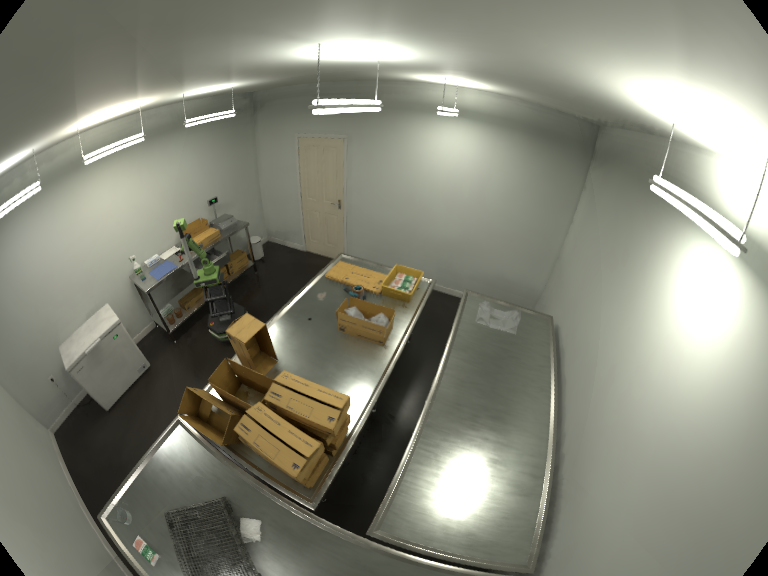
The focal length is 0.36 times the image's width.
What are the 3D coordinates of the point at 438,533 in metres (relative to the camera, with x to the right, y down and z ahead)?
(0.290, 1.307, 1.047)

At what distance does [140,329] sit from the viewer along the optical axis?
2789mm

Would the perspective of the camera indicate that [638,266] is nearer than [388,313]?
Yes

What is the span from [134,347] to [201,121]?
101.65 inches

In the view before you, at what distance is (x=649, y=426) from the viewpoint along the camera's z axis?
723 millimetres

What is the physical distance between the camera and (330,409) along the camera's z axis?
121.8 cm

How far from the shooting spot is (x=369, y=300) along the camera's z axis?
8.258 ft

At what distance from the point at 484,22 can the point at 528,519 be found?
2212 millimetres

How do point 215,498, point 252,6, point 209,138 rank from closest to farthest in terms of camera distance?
point 252,6 → point 215,498 → point 209,138

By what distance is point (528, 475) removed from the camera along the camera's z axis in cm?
128.5

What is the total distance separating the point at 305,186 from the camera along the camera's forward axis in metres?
3.987

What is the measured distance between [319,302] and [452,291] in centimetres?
221.3

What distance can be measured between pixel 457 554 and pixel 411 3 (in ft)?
7.133

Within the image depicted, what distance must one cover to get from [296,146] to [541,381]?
419.7 centimetres

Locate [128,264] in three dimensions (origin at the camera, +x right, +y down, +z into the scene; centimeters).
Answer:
(-322.9, -29.7, 244.2)

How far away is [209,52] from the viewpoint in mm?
660

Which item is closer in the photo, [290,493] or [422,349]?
[290,493]

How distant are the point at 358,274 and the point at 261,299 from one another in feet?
5.828

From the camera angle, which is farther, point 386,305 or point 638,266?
point 386,305

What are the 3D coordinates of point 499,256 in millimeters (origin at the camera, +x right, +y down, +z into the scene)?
(1509, -412, 3395)

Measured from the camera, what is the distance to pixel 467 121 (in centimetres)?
261.8

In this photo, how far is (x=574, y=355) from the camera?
1.855 meters

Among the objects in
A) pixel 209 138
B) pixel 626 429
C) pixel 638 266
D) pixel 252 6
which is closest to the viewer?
pixel 252 6
